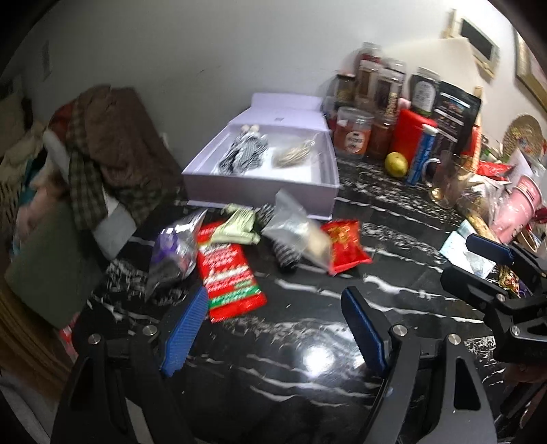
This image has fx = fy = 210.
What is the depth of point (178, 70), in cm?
56.3
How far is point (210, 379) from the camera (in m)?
0.15
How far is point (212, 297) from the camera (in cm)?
20.1
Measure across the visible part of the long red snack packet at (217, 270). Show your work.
Actual size ≈ 5.4 cm
Opposite edges: (201, 276), (247, 262)
Apparent size = √((247 - 201)² + (276 - 262)²) = 48 px
